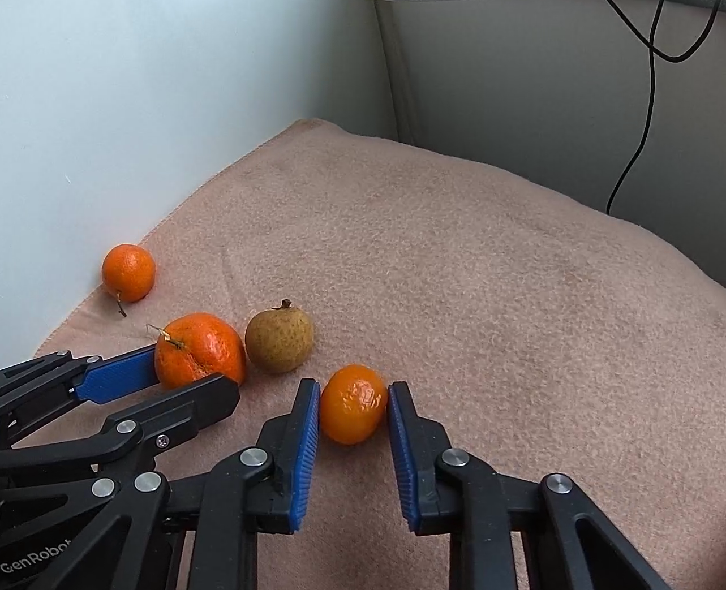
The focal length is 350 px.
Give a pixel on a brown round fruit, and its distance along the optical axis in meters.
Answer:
(279,339), 0.130 meters

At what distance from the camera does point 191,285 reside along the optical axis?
18.6 centimetres

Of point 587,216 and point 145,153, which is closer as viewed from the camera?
point 587,216

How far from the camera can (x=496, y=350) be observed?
0.430 ft

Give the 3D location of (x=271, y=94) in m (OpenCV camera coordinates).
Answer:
(-0.074, -0.166, 0.247)

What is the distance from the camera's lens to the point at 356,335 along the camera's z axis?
0.148 meters

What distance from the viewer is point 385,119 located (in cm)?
37.8

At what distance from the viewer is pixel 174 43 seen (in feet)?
0.531

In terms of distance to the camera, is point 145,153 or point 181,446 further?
point 145,153

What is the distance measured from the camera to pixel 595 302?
13.2cm

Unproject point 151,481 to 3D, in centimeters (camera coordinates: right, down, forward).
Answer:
(-4.9, 4.3, 6.2)

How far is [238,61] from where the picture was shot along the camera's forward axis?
208 millimetres

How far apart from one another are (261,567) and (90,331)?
183mm

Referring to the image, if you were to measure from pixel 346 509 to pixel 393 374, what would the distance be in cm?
5.5

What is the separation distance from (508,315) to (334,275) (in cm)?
8.4

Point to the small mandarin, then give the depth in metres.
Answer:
(352, 410), 0.110 metres

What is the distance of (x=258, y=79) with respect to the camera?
231 millimetres

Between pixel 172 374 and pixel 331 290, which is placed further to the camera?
pixel 331 290

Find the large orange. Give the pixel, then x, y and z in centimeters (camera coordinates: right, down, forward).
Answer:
(200, 348), at (-6.4, 2.1, 12.5)
